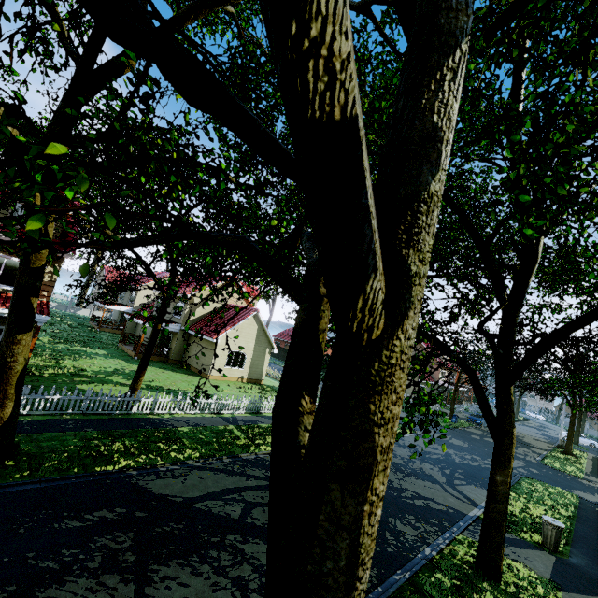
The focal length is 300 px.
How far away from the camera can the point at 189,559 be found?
6.70 metres

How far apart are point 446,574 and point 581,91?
1101cm

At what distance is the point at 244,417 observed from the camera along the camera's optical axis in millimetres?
17344

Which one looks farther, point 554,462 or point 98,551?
point 554,462

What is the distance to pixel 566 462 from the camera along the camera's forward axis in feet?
90.5

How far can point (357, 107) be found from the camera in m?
1.21

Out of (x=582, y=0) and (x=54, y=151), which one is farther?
(x=582, y=0)

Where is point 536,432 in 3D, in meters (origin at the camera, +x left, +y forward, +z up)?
(-37.01, 46.53, -20.72)

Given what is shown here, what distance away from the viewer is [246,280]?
6.86 m

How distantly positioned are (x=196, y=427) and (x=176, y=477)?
4342 millimetres

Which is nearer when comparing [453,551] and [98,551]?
[98,551]

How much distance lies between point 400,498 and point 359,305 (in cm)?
1393

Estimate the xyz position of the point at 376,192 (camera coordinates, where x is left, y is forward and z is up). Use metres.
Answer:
(-0.54, 2.08, 0.74)

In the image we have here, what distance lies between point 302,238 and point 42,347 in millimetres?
25020

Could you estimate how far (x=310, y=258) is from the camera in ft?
11.8

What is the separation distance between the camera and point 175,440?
12234 millimetres

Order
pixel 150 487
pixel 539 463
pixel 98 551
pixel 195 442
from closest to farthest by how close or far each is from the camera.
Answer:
1. pixel 98 551
2. pixel 150 487
3. pixel 195 442
4. pixel 539 463

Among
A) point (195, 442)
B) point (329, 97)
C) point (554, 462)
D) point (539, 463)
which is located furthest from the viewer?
point (554, 462)

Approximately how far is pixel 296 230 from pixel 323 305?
2.97m

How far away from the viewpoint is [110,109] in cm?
577

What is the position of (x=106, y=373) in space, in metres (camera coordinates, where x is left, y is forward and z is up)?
(12.18, 18.88, -4.69)

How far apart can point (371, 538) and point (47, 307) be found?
54.0ft

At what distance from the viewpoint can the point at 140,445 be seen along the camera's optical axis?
11094 mm
